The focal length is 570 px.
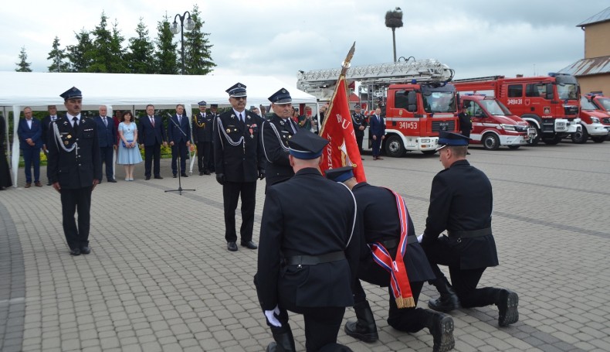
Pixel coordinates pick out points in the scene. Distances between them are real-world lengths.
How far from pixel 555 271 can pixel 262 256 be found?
13.9 feet

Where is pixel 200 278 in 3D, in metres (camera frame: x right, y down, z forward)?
(-1.15, 1.12, 6.23)

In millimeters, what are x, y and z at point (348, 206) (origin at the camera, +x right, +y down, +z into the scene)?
(271, 187, 3535)

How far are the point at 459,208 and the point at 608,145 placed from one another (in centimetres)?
2493

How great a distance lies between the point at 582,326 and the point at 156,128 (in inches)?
532

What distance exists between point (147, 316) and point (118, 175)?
43.8ft

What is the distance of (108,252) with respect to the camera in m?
7.45

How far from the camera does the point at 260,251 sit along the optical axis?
11.4 feet

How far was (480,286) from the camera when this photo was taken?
5902 millimetres

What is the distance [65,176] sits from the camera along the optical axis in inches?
285

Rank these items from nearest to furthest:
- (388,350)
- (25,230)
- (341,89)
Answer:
(388,350) → (341,89) → (25,230)

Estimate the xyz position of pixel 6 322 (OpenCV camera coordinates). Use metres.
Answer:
(-2.64, 1.29, 5.03)

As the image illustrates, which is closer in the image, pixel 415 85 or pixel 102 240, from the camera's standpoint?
pixel 102 240

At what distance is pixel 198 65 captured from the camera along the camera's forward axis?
48469 mm

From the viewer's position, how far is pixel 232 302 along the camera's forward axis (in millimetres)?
5457

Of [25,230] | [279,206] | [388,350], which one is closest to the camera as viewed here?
[279,206]

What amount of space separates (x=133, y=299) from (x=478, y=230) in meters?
3.31

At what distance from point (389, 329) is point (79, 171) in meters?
4.58

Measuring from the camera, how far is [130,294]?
5.71 metres

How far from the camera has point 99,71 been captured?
39.6 meters

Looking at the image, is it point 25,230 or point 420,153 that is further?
point 420,153

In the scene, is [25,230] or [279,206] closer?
[279,206]

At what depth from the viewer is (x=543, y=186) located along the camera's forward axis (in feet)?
42.8
